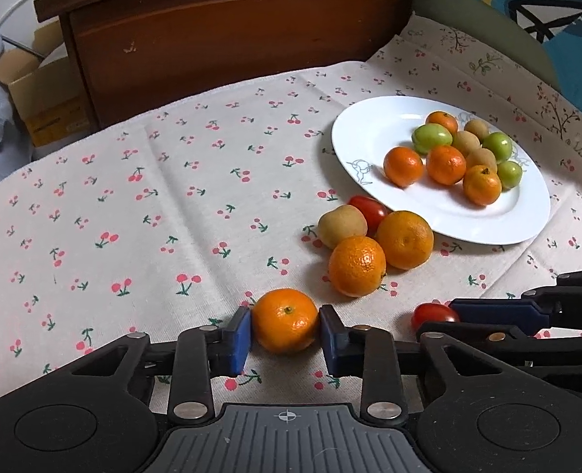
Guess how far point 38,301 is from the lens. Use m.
0.168 m.

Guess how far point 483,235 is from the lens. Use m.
0.195 m.

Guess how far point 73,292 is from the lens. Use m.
0.175 m.

